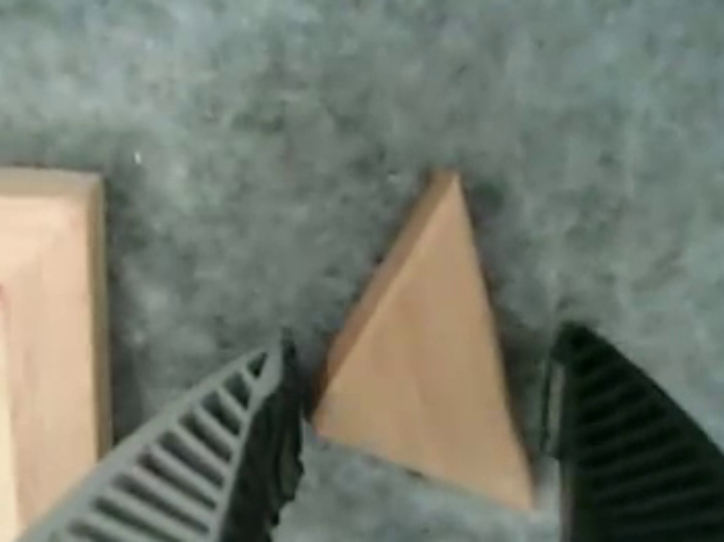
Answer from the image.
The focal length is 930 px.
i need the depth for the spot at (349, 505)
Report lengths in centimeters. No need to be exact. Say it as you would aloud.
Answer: thirteen centimetres
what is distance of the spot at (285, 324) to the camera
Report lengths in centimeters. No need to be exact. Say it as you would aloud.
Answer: twelve centimetres
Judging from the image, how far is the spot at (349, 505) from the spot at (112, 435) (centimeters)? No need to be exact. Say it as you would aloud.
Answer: three centimetres
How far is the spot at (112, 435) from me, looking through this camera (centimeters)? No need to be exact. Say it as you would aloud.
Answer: twelve centimetres
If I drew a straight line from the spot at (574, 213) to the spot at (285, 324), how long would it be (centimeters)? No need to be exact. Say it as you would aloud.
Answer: four centimetres
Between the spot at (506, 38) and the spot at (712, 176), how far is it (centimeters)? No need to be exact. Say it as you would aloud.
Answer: three centimetres
